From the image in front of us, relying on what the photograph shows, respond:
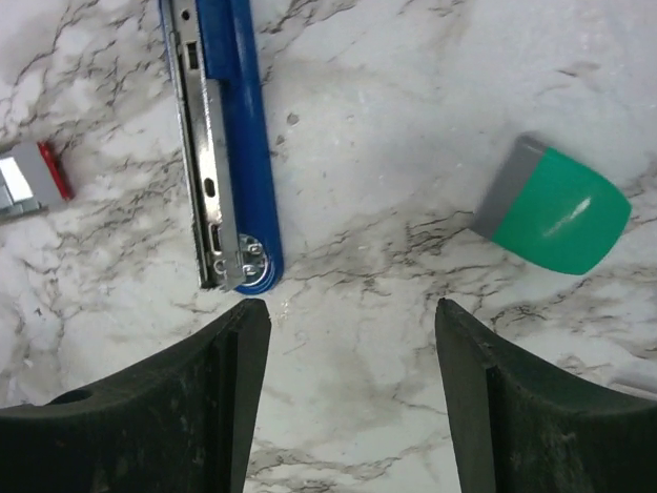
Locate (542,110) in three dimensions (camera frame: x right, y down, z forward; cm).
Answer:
(8.7, -5.5, 17.9)

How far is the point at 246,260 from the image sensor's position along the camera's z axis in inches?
9.20

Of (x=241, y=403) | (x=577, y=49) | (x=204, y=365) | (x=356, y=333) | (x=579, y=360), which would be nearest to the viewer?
(x=204, y=365)

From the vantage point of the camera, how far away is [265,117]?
0.22 m

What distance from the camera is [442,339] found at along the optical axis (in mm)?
132

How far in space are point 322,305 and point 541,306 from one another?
0.11m

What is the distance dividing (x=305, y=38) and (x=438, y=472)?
23.3cm

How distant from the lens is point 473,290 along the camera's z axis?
21.0 centimetres

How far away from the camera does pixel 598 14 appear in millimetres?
163

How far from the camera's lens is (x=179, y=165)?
24.5 cm

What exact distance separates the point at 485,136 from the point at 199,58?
0.403ft

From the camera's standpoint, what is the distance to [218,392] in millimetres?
101

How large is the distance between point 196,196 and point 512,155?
13.5 cm

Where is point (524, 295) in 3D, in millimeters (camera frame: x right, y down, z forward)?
(90, 23, 203)

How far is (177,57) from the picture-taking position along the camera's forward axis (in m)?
0.19

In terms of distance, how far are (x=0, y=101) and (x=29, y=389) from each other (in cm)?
20.0

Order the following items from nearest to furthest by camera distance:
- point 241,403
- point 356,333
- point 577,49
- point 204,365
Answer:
point 204,365 < point 241,403 < point 577,49 < point 356,333

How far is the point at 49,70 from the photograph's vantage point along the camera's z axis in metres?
0.26

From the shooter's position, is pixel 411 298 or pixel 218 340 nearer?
pixel 218 340

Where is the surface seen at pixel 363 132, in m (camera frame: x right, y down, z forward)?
(0.016, -0.051, 0.207)

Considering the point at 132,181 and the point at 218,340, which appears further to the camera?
the point at 132,181

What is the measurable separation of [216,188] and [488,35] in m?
0.13
